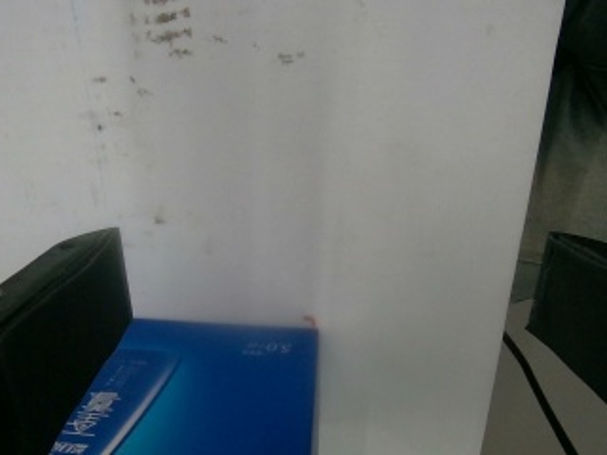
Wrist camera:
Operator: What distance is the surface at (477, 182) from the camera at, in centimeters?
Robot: I'd estimate 28.0 centimeters.
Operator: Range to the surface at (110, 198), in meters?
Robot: Maybe 0.298 meters.
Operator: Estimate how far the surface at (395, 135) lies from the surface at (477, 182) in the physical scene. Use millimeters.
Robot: Just about 64 millimeters.
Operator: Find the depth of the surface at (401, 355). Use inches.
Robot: Roughly 12.9 inches.
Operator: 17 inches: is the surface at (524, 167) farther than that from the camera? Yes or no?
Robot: No.
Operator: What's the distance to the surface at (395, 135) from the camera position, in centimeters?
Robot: Depth: 27.3 centimeters.
